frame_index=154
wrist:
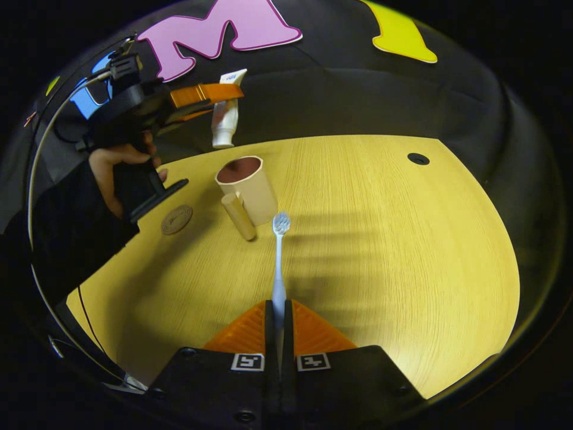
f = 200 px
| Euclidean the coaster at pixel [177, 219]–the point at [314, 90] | 46 cm. |
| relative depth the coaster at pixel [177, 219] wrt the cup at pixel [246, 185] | 12 cm. |
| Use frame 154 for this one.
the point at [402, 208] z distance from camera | 27 cm. |
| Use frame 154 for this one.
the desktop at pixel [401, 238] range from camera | 24 cm. |
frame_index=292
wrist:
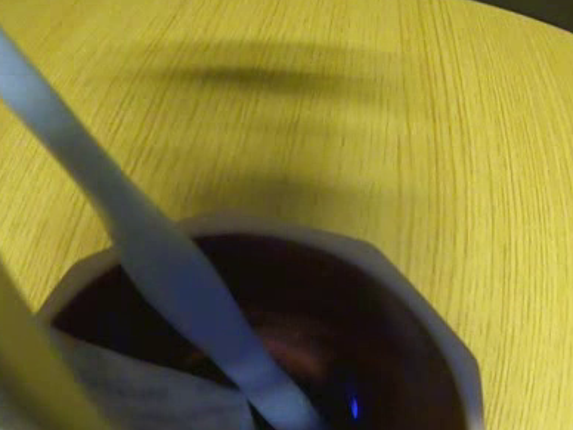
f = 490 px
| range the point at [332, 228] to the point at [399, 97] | 9 cm. |
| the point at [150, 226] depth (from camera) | 7 cm. |
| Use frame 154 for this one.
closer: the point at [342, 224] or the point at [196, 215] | The point at [342, 224]. |
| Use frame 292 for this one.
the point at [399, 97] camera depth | 22 cm. |
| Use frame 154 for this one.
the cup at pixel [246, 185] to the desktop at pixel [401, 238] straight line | 24 cm. |
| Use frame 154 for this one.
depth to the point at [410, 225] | 25 cm. |
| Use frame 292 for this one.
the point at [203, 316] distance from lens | 8 cm. |
